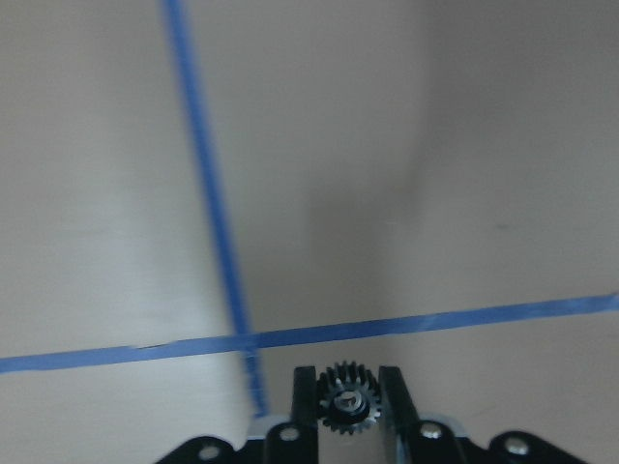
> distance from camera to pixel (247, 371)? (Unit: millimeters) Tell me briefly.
263 mm.
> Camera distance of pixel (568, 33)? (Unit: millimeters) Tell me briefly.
222 mm from the camera.
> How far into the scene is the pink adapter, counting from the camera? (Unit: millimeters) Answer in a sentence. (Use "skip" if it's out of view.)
skip
